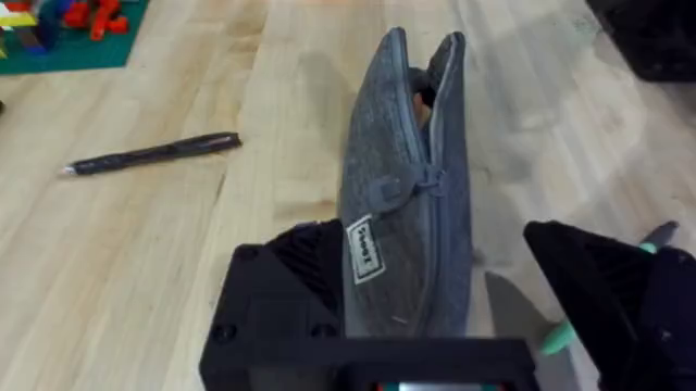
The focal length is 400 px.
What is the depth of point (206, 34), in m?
0.43
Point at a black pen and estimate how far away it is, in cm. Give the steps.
Pixel: (153, 154)
Opposite edges: (64, 169), (238, 138)
Size in pixels = √((238 - 64)² + (169 - 138)²) = 177 px
Real size ≈ 13.5 cm
Depth = focal length · real size / size in pixels = 400 · 13.5 / 177 = 30.5 cm
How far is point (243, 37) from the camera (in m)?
0.43
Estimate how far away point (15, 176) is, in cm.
31.4
